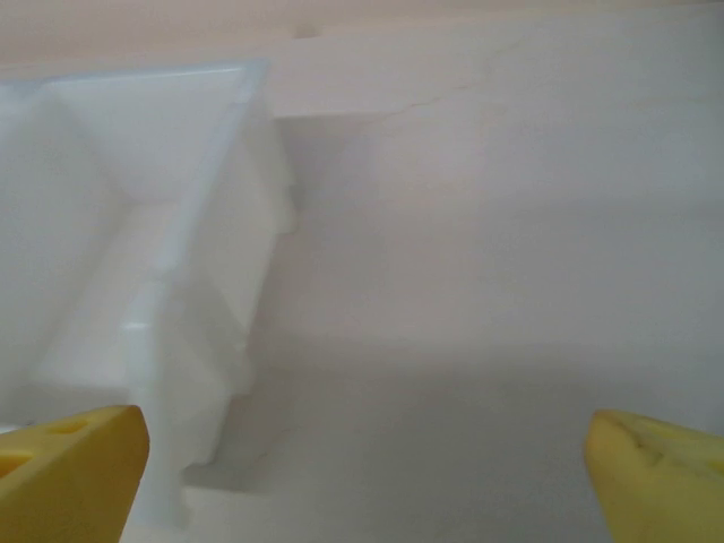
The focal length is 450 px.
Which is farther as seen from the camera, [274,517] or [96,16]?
[96,16]

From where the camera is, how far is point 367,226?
0.231 meters

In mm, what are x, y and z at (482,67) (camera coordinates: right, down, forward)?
(86, -144, 311)

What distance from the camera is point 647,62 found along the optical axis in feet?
0.942

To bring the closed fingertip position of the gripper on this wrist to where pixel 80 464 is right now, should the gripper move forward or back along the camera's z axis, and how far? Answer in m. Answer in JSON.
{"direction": "back", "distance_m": 0.019}

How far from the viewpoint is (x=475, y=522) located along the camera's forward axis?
0.143 m

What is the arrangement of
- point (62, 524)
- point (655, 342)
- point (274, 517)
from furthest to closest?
point (655, 342), point (274, 517), point (62, 524)

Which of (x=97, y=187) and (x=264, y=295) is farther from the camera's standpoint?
(x=97, y=187)

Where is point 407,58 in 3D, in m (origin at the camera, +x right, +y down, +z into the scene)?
(0.036, -0.161, 0.334)

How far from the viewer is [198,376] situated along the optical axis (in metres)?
0.149

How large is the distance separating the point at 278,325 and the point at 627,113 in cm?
23.4

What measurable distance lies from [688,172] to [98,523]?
0.910 feet

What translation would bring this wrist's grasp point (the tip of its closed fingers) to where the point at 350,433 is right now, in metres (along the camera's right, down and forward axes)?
(-0.005, 0.027, 0.072)

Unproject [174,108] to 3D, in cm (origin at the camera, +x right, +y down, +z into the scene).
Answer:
(-9.0, -8.0, 21.6)

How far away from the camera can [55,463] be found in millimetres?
69

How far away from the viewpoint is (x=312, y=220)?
0.240 m

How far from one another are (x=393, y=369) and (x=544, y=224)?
10.5cm

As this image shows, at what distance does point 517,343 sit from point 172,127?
19.4 centimetres

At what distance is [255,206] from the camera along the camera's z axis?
19.8cm

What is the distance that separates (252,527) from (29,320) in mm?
141

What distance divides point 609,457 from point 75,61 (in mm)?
527

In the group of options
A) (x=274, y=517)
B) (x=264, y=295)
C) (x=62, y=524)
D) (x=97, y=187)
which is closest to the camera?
(x=62, y=524)

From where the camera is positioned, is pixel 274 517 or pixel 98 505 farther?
pixel 274 517

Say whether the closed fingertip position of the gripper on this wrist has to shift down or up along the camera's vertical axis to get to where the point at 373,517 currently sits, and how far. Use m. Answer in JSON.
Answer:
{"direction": "down", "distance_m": 0.049}

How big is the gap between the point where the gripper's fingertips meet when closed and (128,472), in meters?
0.049

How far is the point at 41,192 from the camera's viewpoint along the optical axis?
0.206 meters

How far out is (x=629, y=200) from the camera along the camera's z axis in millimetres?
218
